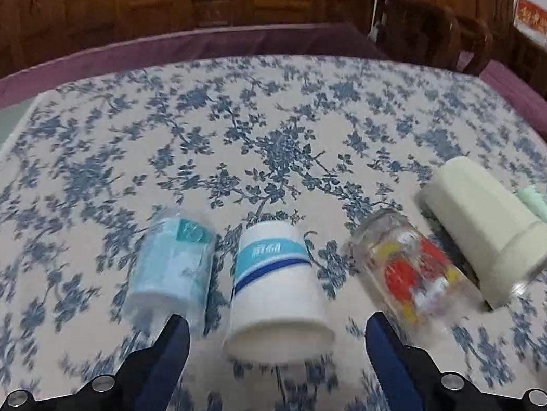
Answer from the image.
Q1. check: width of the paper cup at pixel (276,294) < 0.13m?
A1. yes

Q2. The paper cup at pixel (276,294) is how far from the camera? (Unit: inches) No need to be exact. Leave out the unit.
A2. 7

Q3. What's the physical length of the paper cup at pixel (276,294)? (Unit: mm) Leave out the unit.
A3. 101

